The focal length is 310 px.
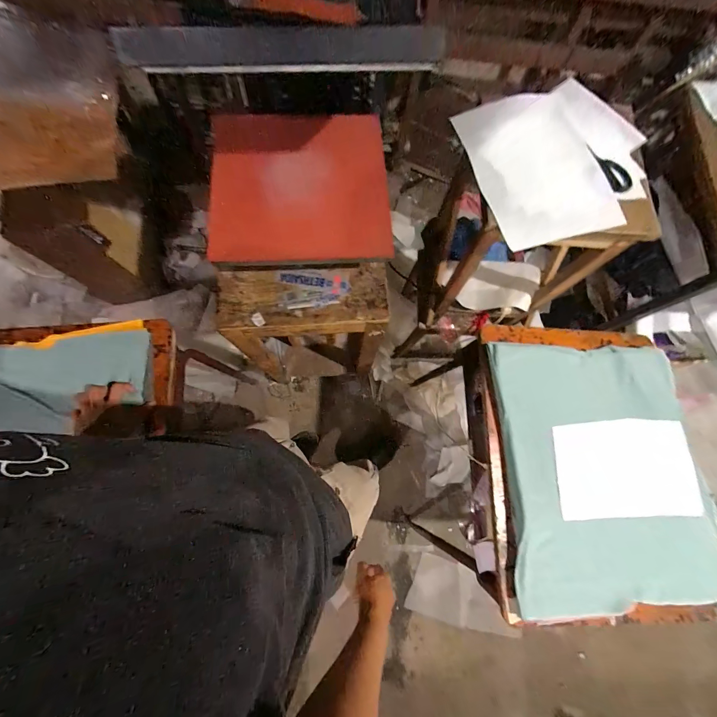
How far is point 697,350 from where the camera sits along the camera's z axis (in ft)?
3.681

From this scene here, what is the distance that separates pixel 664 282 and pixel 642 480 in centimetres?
98.2

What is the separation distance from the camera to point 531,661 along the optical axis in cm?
129.3

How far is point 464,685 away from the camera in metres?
1.277

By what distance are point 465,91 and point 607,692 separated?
2650 millimetres

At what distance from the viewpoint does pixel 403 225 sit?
69.67 inches

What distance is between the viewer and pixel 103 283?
61.63 inches

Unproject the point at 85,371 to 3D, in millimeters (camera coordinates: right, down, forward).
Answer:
(-643, 31, 737)

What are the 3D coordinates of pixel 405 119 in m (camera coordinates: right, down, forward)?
(0.234, -1.193, 1.558)

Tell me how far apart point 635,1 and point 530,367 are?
4.805 ft

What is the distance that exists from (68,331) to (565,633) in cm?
205.0

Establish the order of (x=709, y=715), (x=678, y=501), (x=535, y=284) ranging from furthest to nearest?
(x=709, y=715) → (x=535, y=284) → (x=678, y=501)

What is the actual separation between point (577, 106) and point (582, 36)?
1097 millimetres

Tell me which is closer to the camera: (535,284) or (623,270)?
(535,284)

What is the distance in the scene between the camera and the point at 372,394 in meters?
1.488

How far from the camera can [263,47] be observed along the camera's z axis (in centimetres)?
38.2

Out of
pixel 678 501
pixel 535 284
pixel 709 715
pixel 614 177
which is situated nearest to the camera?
pixel 614 177

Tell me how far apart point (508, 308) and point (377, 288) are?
362mm

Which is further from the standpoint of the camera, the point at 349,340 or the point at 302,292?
the point at 349,340

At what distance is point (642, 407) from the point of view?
0.706 metres

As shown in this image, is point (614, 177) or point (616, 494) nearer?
point (614, 177)

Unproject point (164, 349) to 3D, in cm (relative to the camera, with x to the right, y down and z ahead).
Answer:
(-44.7, -2.0, 72.0)

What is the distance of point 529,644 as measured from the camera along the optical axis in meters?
1.321
